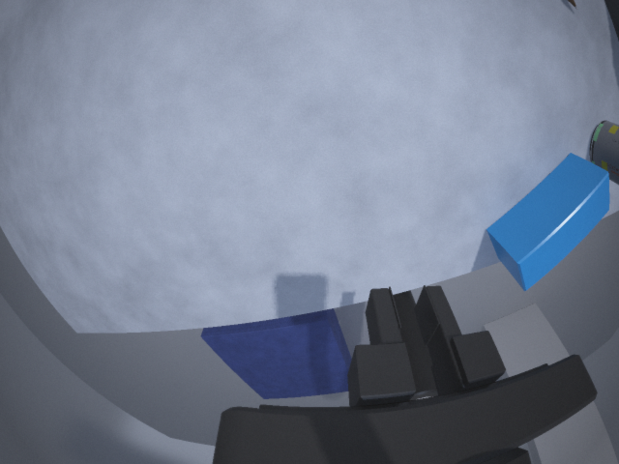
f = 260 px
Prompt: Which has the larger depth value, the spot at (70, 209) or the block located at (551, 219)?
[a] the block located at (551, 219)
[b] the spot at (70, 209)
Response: b

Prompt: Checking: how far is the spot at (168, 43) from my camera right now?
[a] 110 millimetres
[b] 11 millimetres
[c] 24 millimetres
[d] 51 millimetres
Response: a

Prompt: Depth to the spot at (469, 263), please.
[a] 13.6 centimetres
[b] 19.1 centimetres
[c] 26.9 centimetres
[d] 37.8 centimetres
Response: b

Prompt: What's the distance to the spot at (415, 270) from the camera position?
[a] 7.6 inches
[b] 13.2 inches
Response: a

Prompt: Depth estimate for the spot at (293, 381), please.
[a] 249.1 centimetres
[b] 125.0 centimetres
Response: b

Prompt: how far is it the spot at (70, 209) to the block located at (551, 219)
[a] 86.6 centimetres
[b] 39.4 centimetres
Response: b

